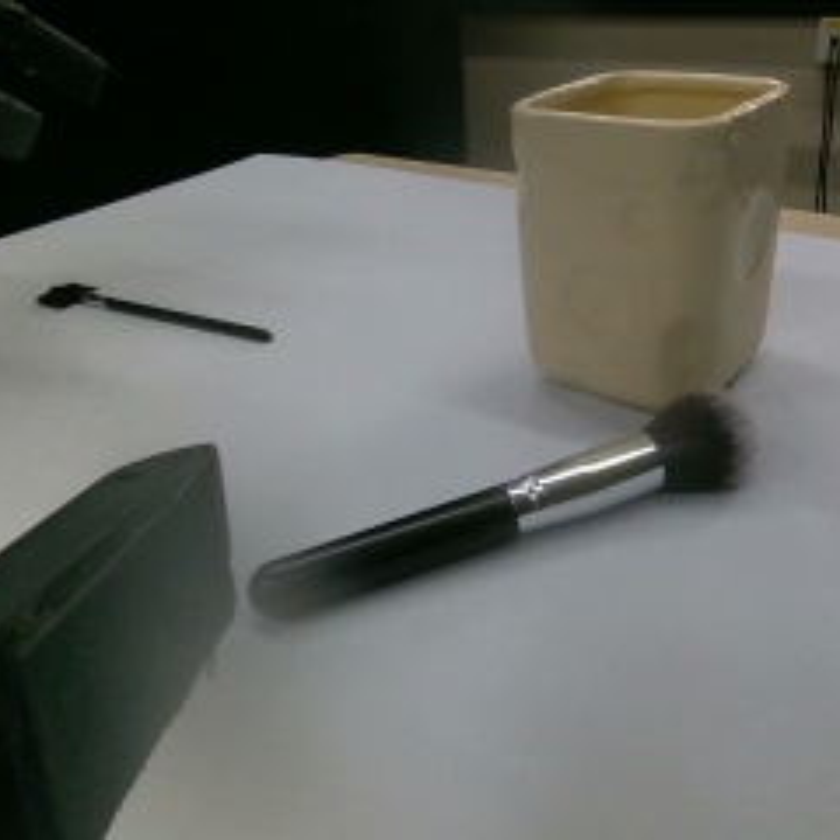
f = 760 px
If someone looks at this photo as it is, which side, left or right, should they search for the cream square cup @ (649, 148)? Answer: Right.
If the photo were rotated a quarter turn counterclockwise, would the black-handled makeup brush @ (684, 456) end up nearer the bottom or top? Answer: Top.
